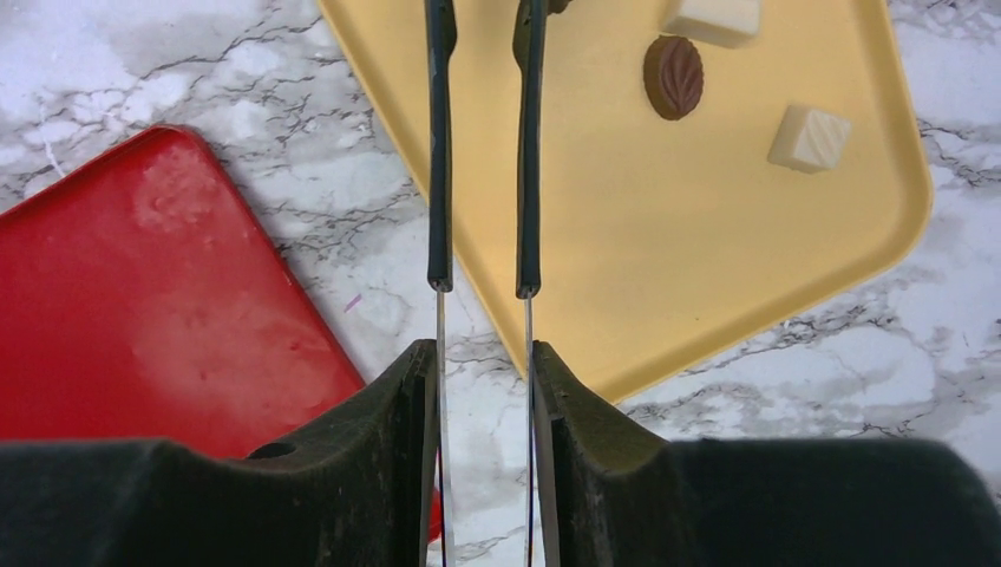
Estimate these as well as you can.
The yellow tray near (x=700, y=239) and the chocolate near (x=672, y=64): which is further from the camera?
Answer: I'd go with the yellow tray.
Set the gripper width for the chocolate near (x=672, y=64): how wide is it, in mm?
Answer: That'd be about 25 millimeters.
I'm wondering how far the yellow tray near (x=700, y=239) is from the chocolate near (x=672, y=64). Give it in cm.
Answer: approx 8.5 centimeters
